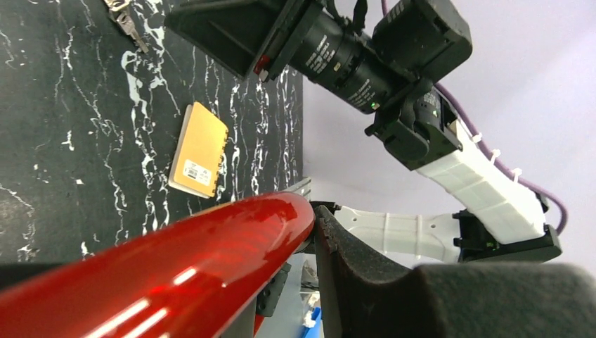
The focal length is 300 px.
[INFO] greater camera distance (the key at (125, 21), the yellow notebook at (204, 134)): yellow notebook
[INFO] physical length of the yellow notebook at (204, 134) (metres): 0.110
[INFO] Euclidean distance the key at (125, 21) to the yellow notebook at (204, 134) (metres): 0.151
